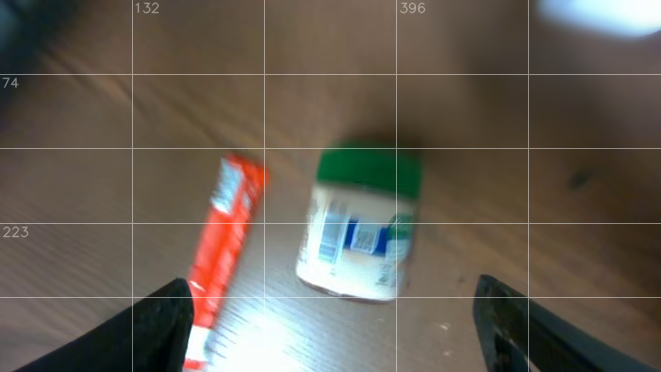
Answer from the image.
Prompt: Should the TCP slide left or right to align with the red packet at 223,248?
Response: left

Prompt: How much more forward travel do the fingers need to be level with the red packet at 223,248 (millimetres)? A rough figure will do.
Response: approx. 131 millimetres

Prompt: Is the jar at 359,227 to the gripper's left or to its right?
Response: right

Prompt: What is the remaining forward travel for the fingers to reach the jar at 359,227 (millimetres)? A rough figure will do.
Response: approx. 85 millimetres

